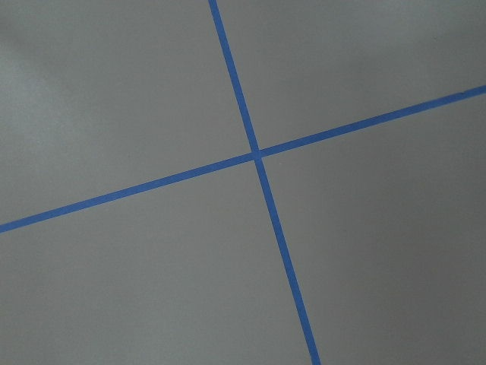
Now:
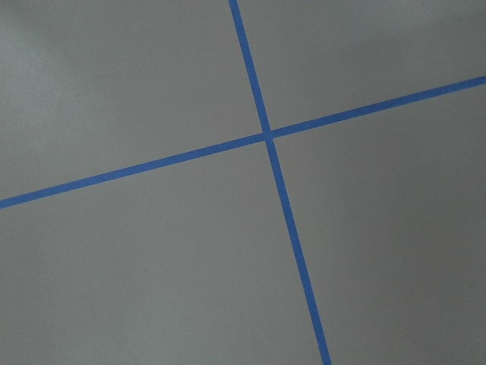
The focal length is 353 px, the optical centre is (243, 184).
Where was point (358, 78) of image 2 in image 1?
[341, 98]
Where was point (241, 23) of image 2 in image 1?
[228, 50]
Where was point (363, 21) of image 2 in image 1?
[344, 44]
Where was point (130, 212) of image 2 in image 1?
[127, 232]
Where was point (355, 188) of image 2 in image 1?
[341, 203]
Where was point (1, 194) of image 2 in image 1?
[4, 218]
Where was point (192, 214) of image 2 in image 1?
[186, 233]
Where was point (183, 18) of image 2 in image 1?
[173, 46]
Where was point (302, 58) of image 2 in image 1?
[287, 81]
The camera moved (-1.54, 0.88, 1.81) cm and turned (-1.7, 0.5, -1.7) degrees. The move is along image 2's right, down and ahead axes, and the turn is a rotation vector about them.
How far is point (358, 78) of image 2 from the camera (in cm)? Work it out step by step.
Match in image 1: (341, 98)
Lens distortion: small
With the camera's turn undone = (341, 98) rotated by (1.7, -0.5, 1.7) degrees = (341, 90)
Shift in x = 341 − 358 = -17 px
Pixels from centre = 341 − 243 = 98 px
Depth = (focal length × move right − pixels from centre × move ahead) ÷ shift = (353 × (-1.54) − 98 × 1.81) ÷ (-17) = (-543.62 − 177.38) ÷ (-17) = -721 ÷ (-17) = 42.4 cm
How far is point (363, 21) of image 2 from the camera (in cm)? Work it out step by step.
Match in image 1: (344, 44)
Lens distortion: small
With the camera's turn undone = (344, 44) rotated by (1.7, -0.5, 1.7) degrees = (346, 35)
Shift in x = 346 − 363 = -17 px
Pixels from centre = 346 − 243 = 103 px
Depth = (focal length × move right − pixels from centre × move ahead) ÷ shift = (353 × (-1.54) − 103 × 1.81) ÷ (-17) = (-543.62 − 186.43) ÷ (-17) = -730.05 ÷ (-17) = 42.9 cm
